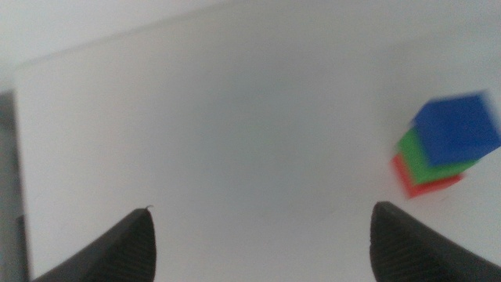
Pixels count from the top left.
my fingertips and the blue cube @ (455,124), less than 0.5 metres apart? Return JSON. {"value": true}
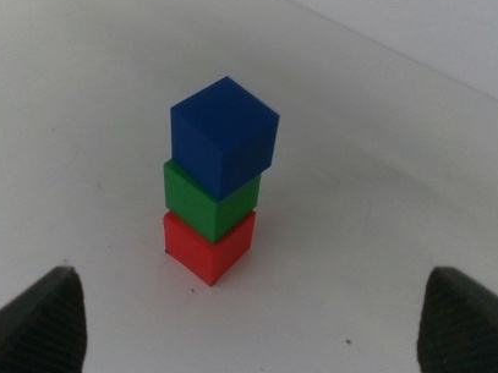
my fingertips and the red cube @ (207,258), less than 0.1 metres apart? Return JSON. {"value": false}
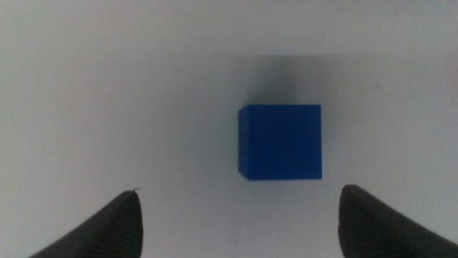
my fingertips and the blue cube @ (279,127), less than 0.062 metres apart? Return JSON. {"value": false}
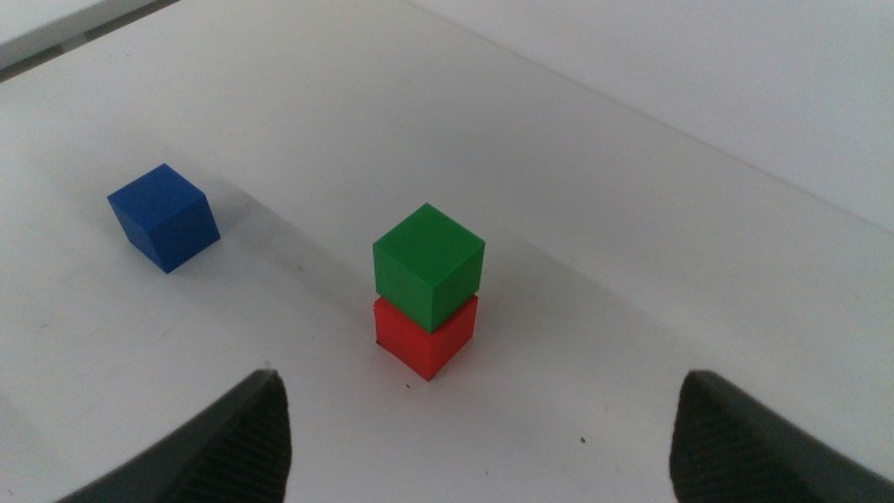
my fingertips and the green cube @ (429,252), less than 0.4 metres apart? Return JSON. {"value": true}
